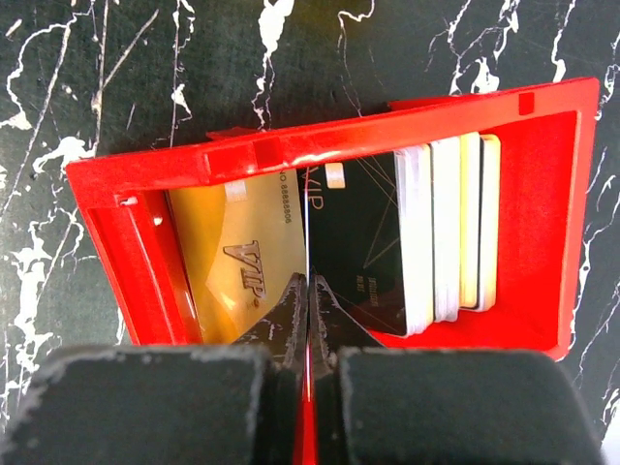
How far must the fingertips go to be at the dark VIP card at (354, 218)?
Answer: 3.7 cm
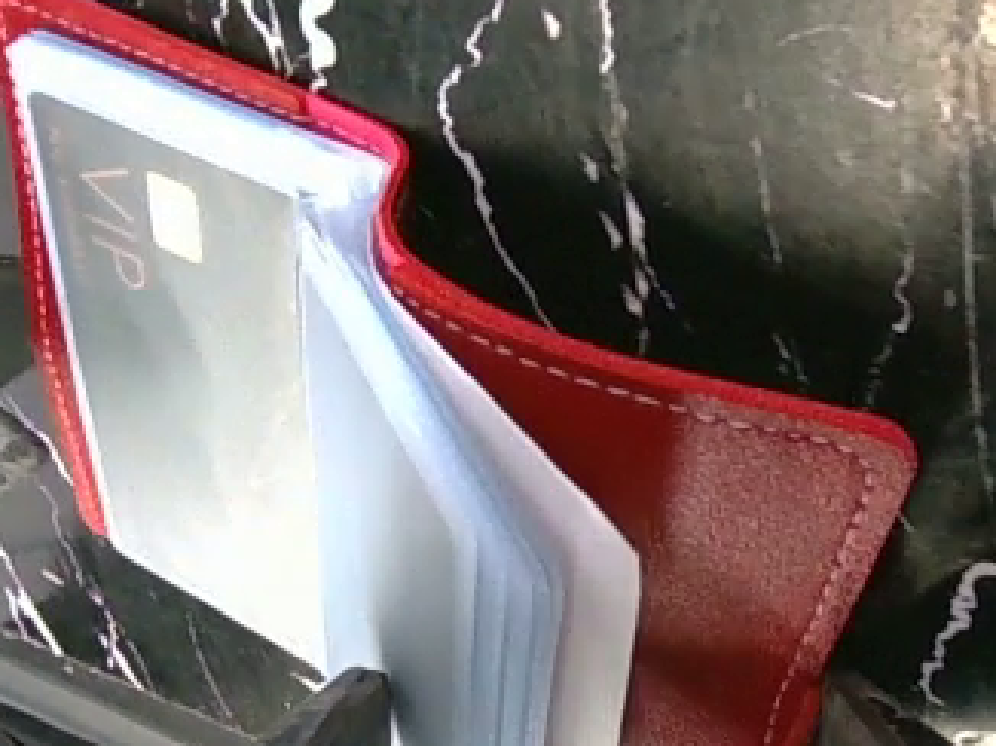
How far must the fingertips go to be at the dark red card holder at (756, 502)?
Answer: 3.5 cm
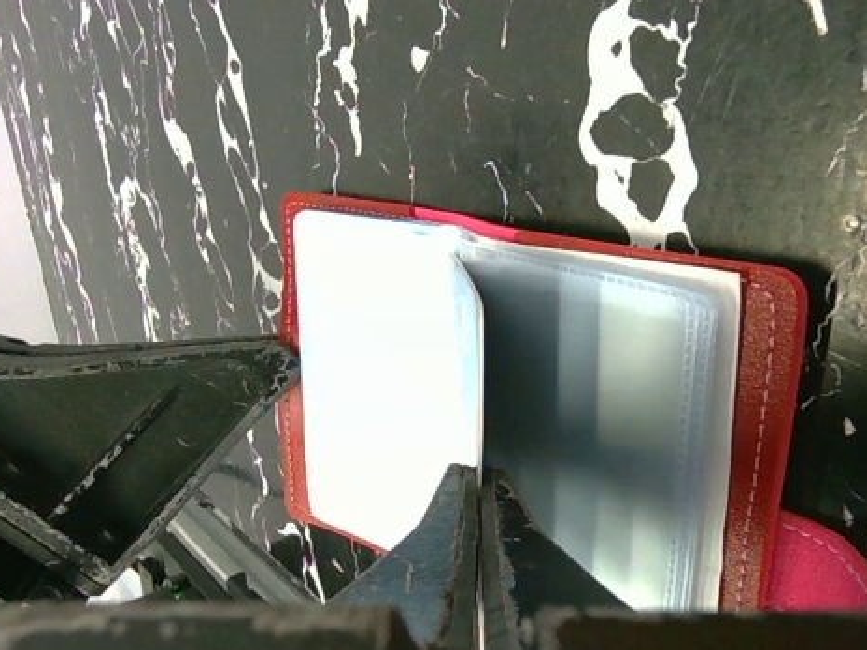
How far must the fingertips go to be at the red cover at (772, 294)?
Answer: 6.8 cm
